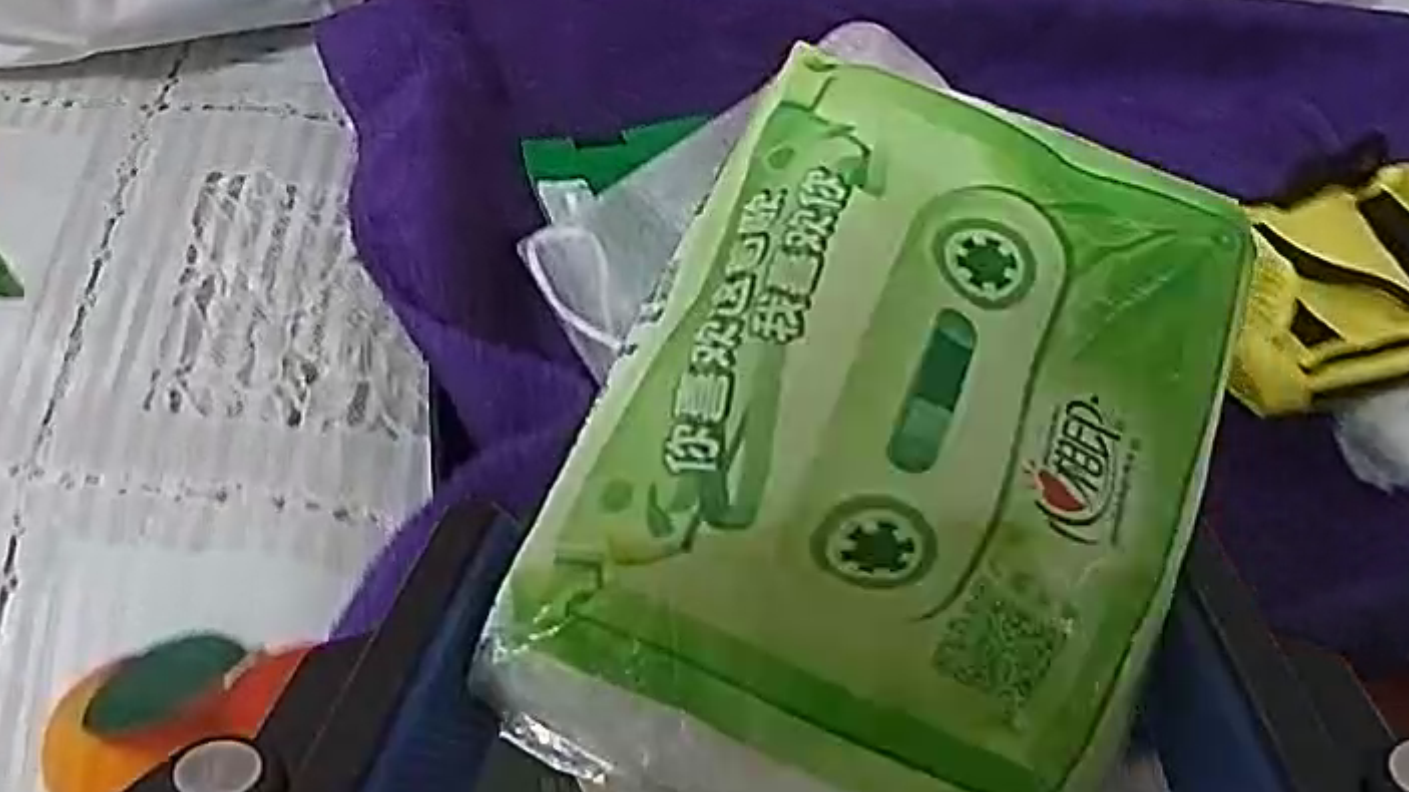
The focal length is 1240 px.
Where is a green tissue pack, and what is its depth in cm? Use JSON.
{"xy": [836, 590], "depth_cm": 9.7}
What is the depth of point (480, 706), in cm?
9.7
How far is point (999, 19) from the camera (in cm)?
36.6
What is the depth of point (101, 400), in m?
0.259
